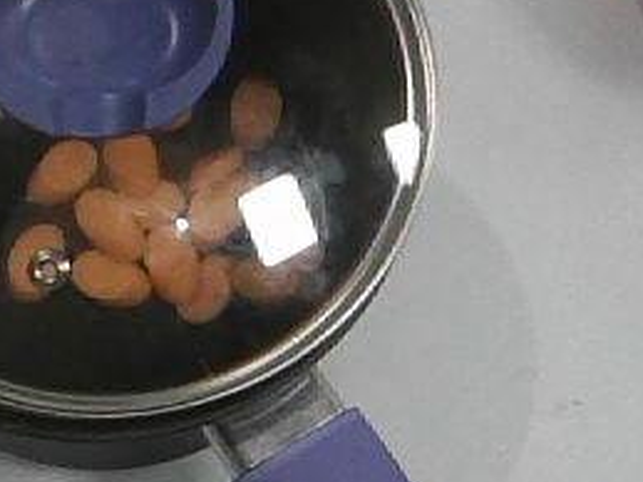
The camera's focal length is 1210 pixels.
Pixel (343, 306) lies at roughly 30.5 cm from the camera.
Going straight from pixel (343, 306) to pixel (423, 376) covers 9.7 cm.
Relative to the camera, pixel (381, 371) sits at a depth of 39.4 cm.
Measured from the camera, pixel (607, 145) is 43.1 cm away.
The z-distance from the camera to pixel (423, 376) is 39.5 cm.
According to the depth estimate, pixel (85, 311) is 34.7 cm from the camera.
